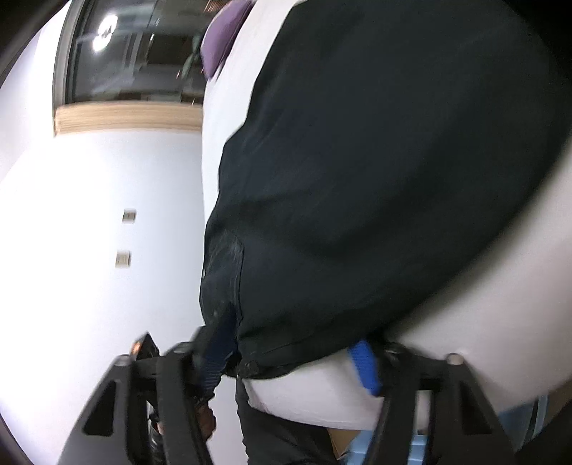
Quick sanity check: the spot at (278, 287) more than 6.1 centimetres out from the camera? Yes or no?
Yes
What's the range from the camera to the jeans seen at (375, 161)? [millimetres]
78
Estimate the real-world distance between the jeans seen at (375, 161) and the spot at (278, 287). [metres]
0.087
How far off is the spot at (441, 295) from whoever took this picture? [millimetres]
61
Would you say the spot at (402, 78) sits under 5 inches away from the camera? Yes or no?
Yes
